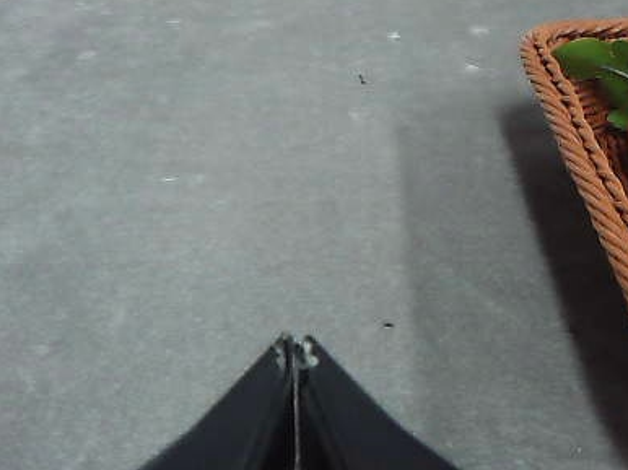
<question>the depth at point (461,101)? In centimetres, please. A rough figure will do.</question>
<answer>The camera is 47 centimeters from point (461,101).</answer>
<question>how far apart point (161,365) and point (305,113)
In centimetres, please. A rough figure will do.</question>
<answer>About 22 centimeters apart.</answer>
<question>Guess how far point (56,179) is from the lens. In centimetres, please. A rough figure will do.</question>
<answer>It's roughly 41 centimeters from the lens.</answer>
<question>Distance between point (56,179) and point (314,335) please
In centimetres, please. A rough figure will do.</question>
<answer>It comes to 19 centimeters.</answer>
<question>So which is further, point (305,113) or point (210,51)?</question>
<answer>Looks like point (210,51).</answer>
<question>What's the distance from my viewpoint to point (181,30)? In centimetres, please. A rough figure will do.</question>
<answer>It's about 60 centimeters away.</answer>
